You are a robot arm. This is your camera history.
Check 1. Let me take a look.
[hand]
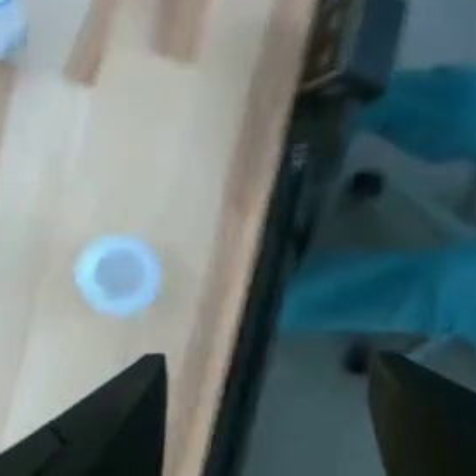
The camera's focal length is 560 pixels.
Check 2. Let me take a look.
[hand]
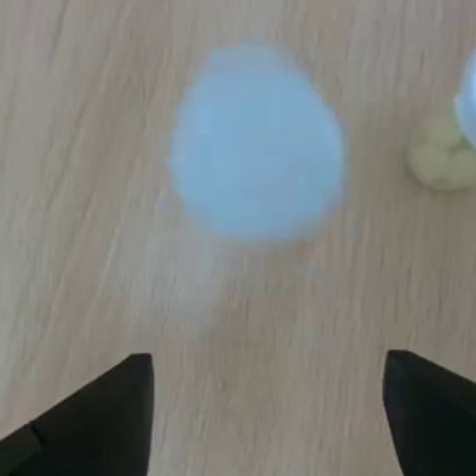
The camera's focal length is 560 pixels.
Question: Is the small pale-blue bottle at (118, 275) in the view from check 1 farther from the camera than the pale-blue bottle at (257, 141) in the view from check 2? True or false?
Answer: True

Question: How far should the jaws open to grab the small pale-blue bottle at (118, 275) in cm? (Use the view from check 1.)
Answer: 4.1

